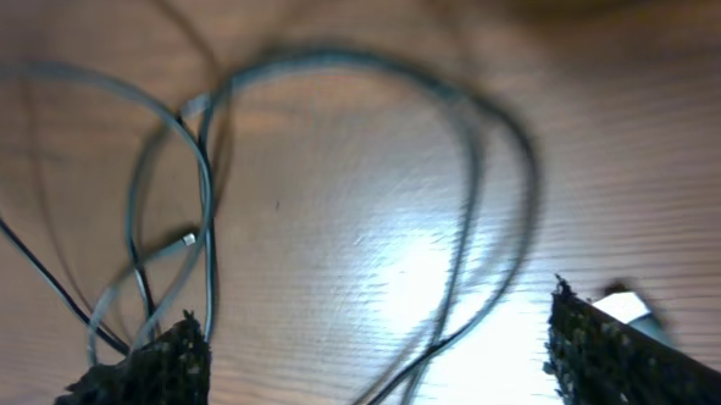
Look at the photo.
- the spot at pixel x=678, y=78 z-depth: 14 cm
- the spot at pixel x=104, y=120 z-depth: 23 cm
- the spot at pixel x=376, y=35 z-depth: 17 cm
- the spot at pixel x=615, y=99 z-depth: 15 cm
- the spot at pixel x=49, y=212 z-depth: 27 cm
